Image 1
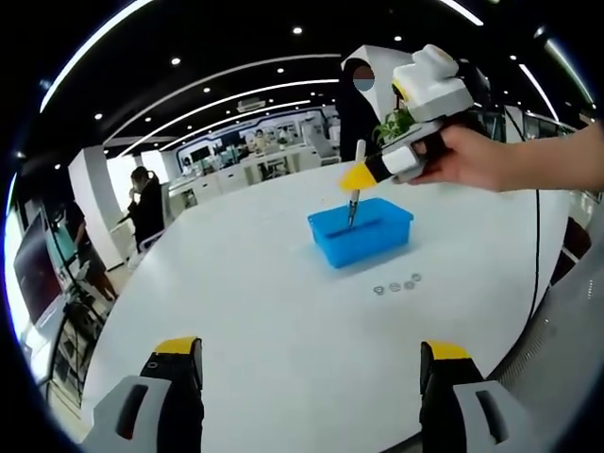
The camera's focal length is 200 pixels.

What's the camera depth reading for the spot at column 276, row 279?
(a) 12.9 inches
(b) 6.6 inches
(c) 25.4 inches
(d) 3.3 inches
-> a
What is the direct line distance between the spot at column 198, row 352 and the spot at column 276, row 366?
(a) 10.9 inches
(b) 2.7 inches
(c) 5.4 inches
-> c
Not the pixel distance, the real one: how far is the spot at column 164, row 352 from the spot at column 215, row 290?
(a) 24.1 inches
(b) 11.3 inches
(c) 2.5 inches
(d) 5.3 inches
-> b
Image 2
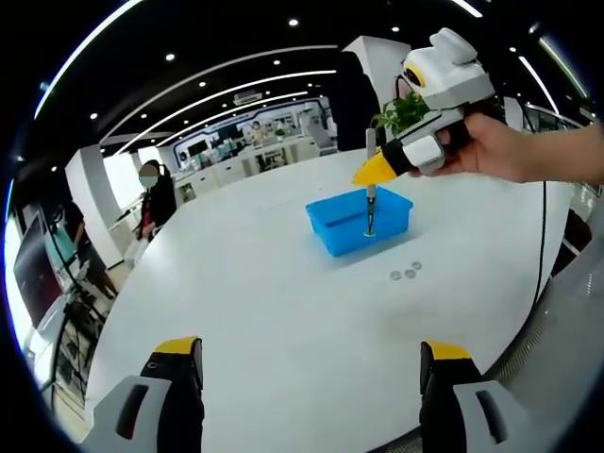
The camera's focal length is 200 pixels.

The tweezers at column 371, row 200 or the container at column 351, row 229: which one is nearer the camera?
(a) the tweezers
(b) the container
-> a
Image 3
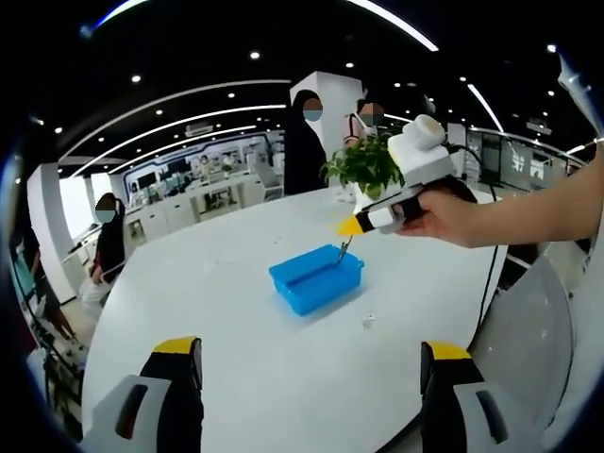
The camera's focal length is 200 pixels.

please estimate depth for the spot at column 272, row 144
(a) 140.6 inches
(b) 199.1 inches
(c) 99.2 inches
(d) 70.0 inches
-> b
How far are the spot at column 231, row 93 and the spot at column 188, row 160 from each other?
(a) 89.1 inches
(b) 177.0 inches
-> a
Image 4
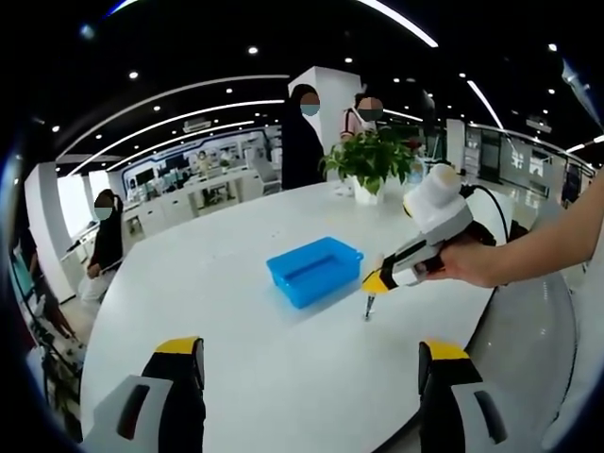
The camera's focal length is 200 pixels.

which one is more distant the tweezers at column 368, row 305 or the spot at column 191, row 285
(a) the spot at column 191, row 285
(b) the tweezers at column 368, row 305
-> a
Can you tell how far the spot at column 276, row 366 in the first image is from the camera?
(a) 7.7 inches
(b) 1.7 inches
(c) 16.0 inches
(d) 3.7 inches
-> a
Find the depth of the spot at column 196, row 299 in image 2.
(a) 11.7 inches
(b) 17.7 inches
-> a
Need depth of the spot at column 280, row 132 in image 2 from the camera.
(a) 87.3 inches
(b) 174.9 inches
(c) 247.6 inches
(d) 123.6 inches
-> b
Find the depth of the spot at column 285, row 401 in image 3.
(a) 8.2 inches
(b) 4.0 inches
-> a
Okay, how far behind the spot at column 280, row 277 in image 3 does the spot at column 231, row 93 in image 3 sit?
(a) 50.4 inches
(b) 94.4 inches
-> b
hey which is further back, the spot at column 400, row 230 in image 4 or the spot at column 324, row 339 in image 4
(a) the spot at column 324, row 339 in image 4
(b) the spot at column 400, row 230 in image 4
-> b
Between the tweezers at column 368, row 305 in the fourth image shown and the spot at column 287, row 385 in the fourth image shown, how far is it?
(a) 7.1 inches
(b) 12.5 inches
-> a
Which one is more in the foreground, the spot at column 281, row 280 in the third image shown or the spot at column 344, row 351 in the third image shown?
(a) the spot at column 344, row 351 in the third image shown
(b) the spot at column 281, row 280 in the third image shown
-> a
